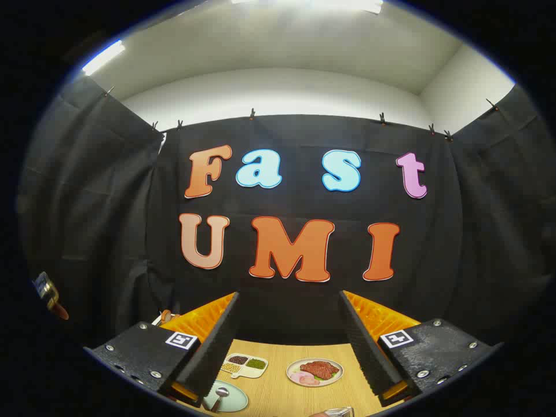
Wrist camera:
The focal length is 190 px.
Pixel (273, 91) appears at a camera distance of 110 centimetres.
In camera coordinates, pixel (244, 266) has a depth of 83 centimetres.
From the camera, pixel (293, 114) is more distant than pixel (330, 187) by 13 centimetres.
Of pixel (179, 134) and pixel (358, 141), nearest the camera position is pixel (358, 141).
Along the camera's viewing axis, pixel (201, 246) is 89 centimetres out.
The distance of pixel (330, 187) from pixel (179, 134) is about 104 centimetres.
